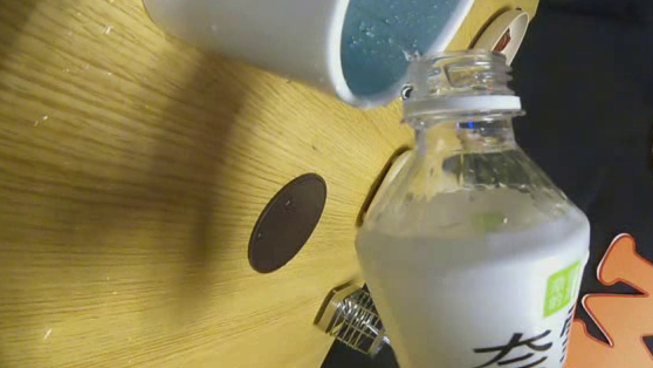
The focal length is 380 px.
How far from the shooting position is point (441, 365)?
0.081m

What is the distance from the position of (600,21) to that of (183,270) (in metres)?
0.848

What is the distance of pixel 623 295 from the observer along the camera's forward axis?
0.481 m

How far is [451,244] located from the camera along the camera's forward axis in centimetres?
7.3

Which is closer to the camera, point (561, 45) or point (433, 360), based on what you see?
point (433, 360)

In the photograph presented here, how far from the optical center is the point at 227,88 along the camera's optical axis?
199 millimetres

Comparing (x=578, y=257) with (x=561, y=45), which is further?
(x=561, y=45)

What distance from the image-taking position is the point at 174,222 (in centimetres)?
21.8

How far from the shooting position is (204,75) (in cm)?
18.1

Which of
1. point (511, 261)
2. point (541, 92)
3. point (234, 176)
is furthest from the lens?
point (541, 92)

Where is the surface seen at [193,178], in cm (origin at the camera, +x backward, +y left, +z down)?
(-21.5, 7.9, -0.5)

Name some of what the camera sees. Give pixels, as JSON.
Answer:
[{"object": "wooden table", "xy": [121, 264]}]

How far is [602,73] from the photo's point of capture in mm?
566

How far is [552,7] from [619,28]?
153 mm

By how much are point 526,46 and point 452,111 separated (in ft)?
2.302

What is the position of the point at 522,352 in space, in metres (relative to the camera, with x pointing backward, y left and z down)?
(-0.072, -0.042, 0.045)

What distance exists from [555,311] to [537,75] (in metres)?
0.687

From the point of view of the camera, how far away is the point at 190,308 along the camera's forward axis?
0.266m
